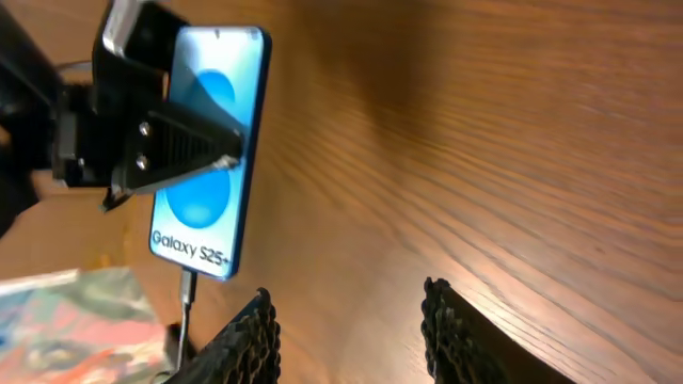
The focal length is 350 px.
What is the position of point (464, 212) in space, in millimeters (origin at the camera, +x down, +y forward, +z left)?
(17, 260, -95)

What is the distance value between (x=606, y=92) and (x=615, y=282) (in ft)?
0.362

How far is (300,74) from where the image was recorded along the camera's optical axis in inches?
15.18

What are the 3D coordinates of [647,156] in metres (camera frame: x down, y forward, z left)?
(-0.019, 0.187, -0.169)

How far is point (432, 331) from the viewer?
0.073 m

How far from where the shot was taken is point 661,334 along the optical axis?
18.6 centimetres

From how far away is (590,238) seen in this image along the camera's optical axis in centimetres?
20.6

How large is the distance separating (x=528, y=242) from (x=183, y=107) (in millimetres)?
241

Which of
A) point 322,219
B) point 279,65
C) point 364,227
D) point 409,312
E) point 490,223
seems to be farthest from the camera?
point 279,65

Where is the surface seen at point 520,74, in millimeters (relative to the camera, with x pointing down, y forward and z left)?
(-78, 230, -122)

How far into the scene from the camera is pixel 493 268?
0.247 m

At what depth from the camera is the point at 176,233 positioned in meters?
0.229

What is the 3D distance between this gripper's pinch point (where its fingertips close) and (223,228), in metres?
0.139

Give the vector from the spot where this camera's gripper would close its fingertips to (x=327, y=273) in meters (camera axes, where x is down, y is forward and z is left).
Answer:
(0.054, 0.274, 0.012)

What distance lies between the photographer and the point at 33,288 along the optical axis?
2.665ft

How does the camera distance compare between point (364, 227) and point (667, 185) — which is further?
point (364, 227)

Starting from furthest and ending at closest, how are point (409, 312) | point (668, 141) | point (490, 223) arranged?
point (409, 312) → point (490, 223) → point (668, 141)

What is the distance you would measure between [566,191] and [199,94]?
23.8cm

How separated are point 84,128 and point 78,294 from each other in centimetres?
91.2

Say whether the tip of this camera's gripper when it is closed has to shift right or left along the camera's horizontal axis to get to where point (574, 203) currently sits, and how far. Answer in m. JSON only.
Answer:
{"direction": "right", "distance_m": 0.146}

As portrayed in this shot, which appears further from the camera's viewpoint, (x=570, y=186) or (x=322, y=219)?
(x=322, y=219)

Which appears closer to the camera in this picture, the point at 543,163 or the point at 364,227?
the point at 543,163

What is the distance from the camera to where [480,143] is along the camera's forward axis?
250 mm

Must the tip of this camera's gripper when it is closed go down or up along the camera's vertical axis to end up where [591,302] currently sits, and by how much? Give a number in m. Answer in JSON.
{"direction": "down", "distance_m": 0.033}

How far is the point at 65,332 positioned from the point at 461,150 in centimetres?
110.1

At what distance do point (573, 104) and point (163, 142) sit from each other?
254mm

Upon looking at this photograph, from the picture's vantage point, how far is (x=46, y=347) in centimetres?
87.7
